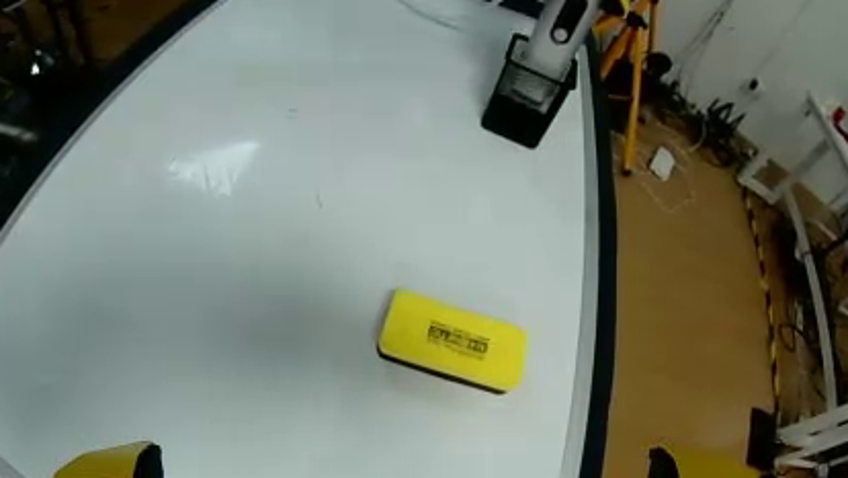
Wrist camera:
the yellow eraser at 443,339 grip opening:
5cm
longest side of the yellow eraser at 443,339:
11cm
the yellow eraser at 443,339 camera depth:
31cm
